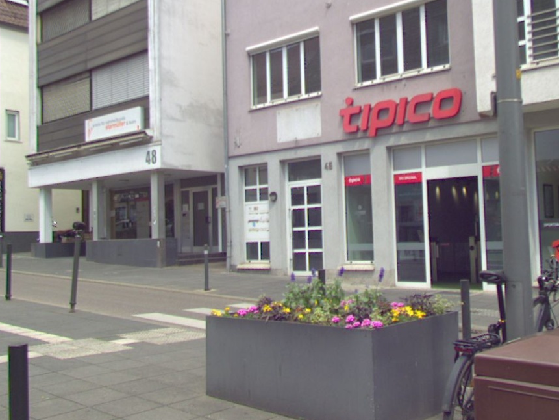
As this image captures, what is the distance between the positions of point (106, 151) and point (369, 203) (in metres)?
9.60

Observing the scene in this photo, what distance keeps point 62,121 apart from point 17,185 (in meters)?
5.14

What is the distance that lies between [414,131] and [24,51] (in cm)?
2014

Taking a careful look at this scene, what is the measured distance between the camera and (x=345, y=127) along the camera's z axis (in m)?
14.5

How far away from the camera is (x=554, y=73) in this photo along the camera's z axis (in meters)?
10.8

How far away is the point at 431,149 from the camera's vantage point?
13409 mm

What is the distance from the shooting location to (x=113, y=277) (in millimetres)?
16577

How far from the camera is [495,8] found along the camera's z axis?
3510 mm

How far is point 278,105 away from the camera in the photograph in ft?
52.3

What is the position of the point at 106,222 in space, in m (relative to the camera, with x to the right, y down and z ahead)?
(-6.79, 0.45, 25.40)

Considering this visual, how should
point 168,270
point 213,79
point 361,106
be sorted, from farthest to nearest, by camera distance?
1. point 213,79
2. point 168,270
3. point 361,106

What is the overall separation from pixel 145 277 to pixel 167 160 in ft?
13.1

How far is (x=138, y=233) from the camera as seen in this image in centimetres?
2424

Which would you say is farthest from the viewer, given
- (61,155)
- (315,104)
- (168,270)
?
(61,155)

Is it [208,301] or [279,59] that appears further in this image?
[279,59]

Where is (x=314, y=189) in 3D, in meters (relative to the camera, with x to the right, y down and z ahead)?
(0.97, -0.56, 17.87)

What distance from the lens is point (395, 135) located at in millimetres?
13765

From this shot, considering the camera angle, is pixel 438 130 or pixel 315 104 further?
pixel 315 104

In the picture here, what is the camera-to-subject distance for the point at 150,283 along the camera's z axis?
49.6ft

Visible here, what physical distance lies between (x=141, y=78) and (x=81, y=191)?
23.9 ft

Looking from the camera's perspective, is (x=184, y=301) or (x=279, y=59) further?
(x=279, y=59)

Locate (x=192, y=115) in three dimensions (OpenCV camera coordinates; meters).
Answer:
(-2.70, -2.86, 20.02)

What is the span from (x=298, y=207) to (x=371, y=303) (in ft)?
15.3
